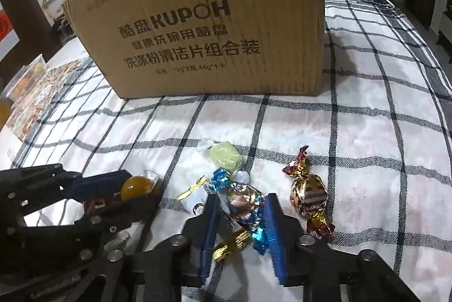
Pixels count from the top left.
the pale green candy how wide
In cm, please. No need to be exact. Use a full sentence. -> For the pale green candy, the width is 2 centimeters.
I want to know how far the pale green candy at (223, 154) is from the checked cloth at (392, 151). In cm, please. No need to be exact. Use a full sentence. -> Taking depth into account, the pale green candy at (223, 154) and the checked cloth at (392, 151) are 13 centimeters apart.
